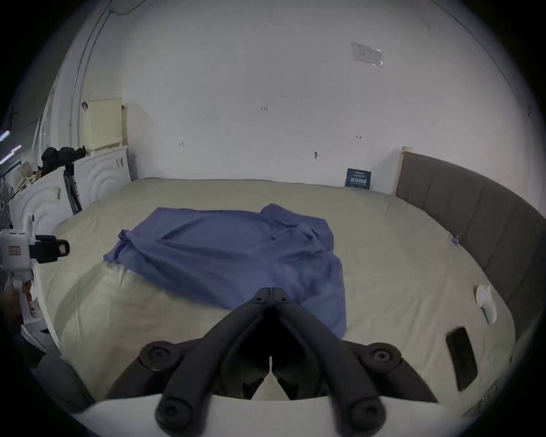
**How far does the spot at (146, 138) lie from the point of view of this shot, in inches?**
40.5

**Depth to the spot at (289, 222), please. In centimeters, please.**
47.1

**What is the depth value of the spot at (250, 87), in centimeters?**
80.7

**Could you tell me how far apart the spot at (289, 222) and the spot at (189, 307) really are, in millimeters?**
341

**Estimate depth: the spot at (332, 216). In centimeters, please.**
55.8

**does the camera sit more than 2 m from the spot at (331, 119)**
Nope.

